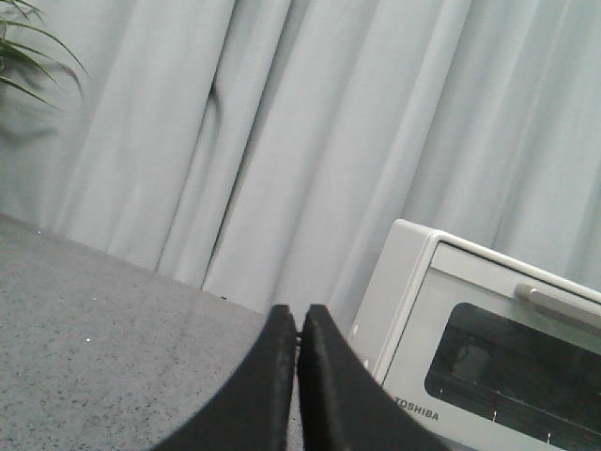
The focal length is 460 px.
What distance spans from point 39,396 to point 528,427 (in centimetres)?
39.0

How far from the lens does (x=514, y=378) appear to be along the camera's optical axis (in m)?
0.40

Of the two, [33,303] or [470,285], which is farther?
[33,303]

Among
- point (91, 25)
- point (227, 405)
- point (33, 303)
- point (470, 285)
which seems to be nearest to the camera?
point (227, 405)

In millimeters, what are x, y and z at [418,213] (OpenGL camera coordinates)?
(181, -11, -715)

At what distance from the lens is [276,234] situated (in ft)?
2.26

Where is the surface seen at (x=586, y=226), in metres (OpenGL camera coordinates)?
(0.411, -0.029, -0.674)

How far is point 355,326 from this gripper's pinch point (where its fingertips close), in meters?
0.47

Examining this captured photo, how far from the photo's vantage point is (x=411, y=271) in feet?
1.36

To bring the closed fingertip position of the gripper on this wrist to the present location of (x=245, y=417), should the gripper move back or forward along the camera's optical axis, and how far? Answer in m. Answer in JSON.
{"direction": "back", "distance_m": 0.049}

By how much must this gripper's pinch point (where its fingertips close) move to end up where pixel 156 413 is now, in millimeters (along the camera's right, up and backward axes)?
(-108, -122, -234)

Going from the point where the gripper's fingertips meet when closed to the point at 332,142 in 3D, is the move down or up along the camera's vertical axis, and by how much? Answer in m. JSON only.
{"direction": "up", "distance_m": 0.129}

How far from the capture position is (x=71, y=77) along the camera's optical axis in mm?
679

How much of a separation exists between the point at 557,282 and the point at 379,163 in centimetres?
33.8

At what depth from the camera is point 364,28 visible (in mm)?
695

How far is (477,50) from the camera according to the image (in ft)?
2.31

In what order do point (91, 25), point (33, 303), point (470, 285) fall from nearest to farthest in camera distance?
point (470, 285)
point (33, 303)
point (91, 25)

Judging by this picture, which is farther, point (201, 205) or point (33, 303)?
point (201, 205)

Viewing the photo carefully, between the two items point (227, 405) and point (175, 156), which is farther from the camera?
point (175, 156)

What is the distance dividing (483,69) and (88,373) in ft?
2.13

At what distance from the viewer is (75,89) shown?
68.0 centimetres

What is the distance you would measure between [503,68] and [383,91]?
17.6 centimetres

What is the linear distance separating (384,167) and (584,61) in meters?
0.33

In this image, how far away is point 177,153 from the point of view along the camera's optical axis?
68.3 centimetres

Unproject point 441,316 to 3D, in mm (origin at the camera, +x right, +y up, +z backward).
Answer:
(122, -95, -402)

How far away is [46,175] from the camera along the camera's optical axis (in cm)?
68.8

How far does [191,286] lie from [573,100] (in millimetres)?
624
